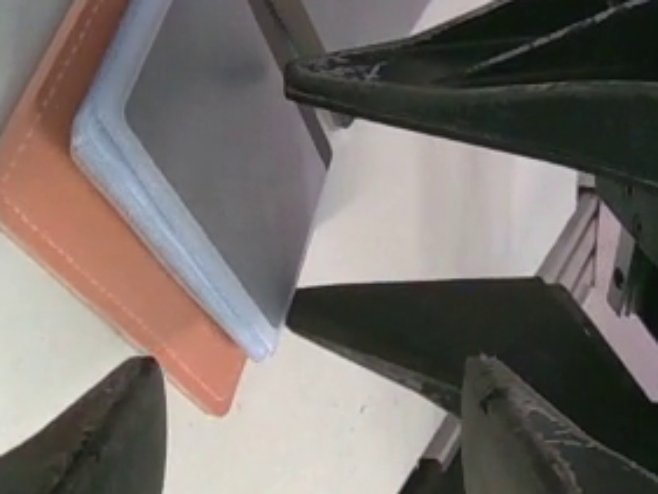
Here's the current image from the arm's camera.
> Could you work out the distance between the spot at (476, 406) and the spot at (546, 183), in inches? No need to be exact.
19
> Seen from the camera, which is farther off, the spot at (535, 373) or the spot at (33, 256)?
spot at (535, 373)
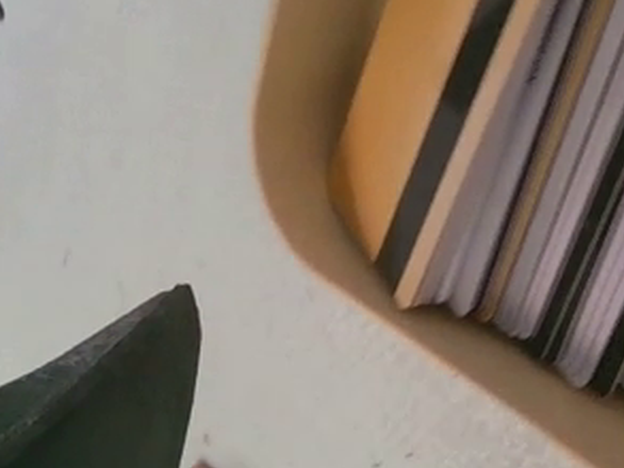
> Could you work out the distance between the spot at (220, 177) and the spot at (616, 409), in inches? No need to be exact.
7
> Seen from the camera, which is farther off, the spot at (133, 377) or the spot at (235, 7)?
spot at (235, 7)
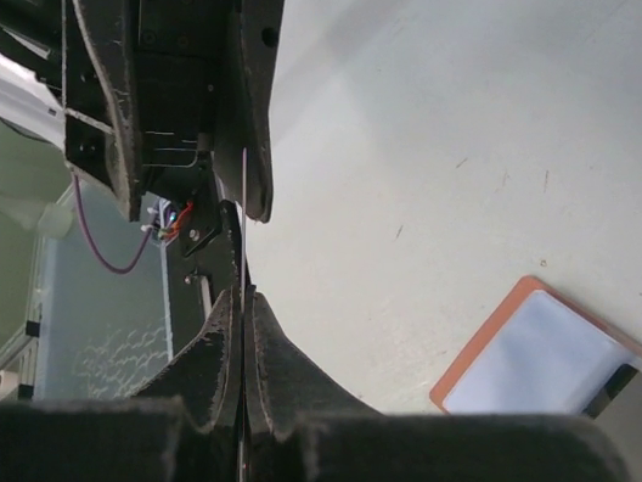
> Could you work out the distance between the spot at (598, 149) and the spot at (3, 174), in inches? No need to be exact.
63
> Seen from the camera, which is farther off, the spot at (598, 149) or the spot at (249, 239)?
spot at (249, 239)
